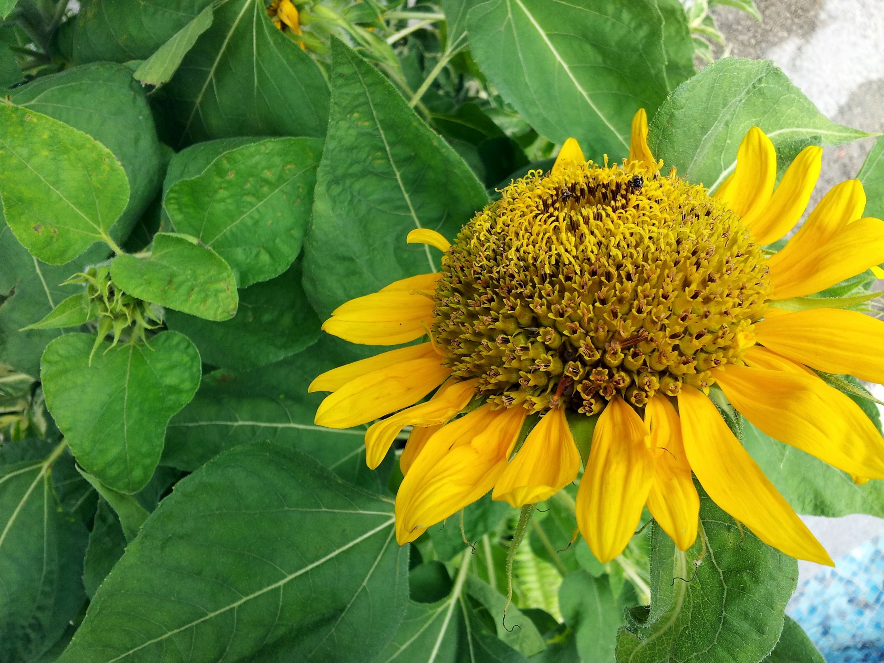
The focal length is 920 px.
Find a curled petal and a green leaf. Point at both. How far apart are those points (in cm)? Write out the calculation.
Curled petal: pixel (740, 480), depth ≈ 25.4 cm
Green leaf: pixel (378, 188), depth ≈ 35.3 cm
Gap across the image ≈ 14.4 cm
Depth gap = 35.3 − 25.4 = 9.9 cm
Distance = √(gap across the image² + depth gap²) = √(14.4² + 9.9²) = 17.5 cm
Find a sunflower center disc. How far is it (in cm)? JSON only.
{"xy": [596, 290], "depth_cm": 28.4}
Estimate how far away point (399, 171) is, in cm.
34.9
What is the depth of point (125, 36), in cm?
39.6
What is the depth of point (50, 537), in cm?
40.0
